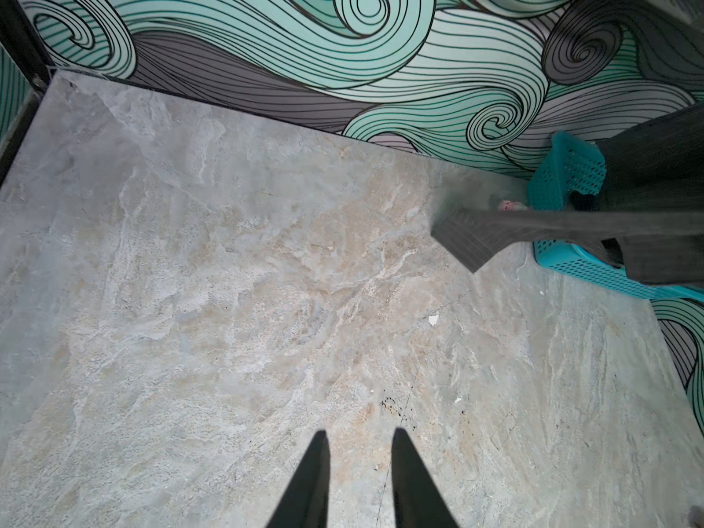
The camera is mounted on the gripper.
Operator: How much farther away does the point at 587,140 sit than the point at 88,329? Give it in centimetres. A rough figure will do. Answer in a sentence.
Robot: The point at 587,140 is 27 centimetres farther back.
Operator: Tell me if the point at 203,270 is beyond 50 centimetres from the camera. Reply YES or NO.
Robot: NO
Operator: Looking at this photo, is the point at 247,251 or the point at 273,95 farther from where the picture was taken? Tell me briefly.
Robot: Farther: the point at 273,95
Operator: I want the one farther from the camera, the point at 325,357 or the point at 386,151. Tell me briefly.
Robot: The point at 386,151, I'd say.
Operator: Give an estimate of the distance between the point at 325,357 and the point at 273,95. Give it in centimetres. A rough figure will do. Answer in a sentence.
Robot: I get 40 centimetres.
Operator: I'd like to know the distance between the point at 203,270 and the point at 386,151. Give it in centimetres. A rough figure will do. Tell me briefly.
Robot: About 37 centimetres apart.
